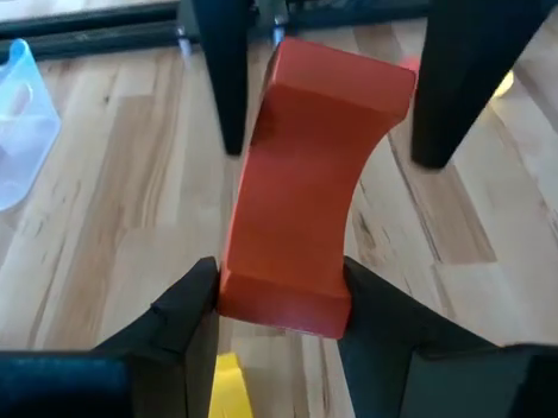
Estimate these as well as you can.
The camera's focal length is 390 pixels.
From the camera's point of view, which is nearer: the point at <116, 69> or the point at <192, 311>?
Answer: The point at <192, 311>.
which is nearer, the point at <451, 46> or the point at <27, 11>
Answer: The point at <451, 46>.
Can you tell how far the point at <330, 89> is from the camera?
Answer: Roughly 0.085 m.
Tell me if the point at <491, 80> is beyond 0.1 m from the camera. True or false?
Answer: False.
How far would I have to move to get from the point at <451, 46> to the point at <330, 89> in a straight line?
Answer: Roughly 0.031 m.
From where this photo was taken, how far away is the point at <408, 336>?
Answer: Roughly 0.067 m.
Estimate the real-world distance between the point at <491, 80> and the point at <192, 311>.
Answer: Roughly 0.078 m.
